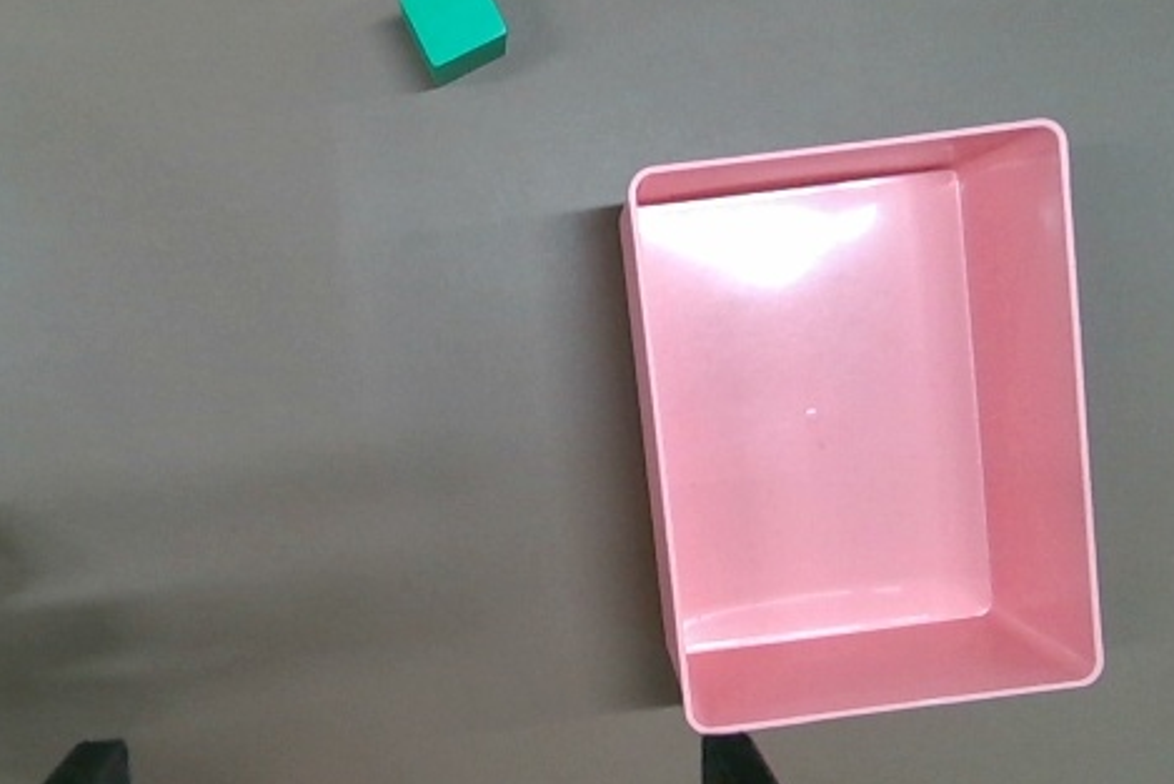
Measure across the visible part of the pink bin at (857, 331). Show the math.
True size ~ 32.8 cm
Edges: (840, 147), (899, 707)
Size in the image = sqrt((899 - 840)**2 + (707 - 147)**2) = 563 px
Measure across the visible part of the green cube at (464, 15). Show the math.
True size ~ 5.1 cm
Edges: (416, 40), (494, 1)
Size in the image = sqrt((494 - 416)**2 + (40 - 1)**2) = 87 px
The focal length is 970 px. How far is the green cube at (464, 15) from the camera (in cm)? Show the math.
Distance from the camera = focal length * true size / size in the image = 970 * 5.1 / 87 = 56.9 cm
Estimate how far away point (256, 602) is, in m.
0.649
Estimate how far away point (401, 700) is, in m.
0.655
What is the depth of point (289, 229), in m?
0.628
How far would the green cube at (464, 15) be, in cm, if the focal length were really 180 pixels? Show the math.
Distance from the camera = focal length * true size / size in the image = 180 * 5.1 / 87 = 10.6 cm
